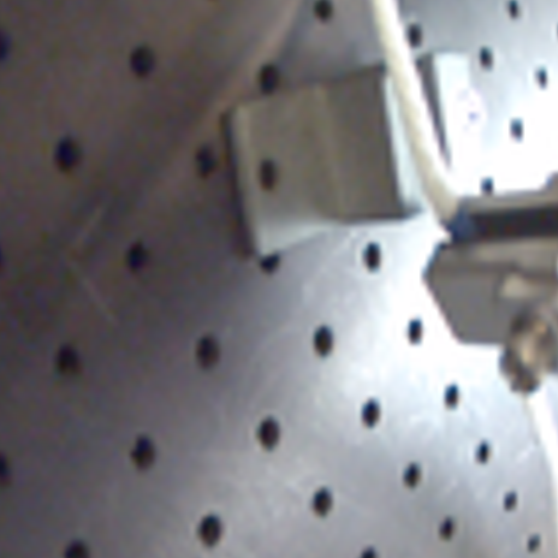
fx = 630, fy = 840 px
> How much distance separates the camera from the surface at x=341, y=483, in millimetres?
173
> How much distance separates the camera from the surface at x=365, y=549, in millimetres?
179
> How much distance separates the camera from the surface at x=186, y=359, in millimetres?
147
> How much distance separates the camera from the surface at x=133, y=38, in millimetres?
137
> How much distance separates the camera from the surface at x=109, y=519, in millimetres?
138
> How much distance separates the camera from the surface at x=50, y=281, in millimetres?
129
